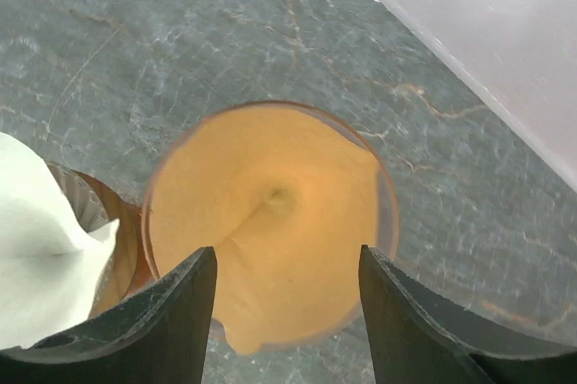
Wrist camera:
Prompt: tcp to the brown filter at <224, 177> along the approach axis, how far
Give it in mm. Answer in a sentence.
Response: Along the gripper's pointing direction, the brown filter at <224, 177> lies ahead of the fingertips by 58 mm.

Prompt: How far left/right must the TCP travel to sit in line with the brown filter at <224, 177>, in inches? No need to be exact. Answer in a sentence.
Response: To line the gripper up with the brown filter at <224, 177>, it needs to move 1 in to the left.

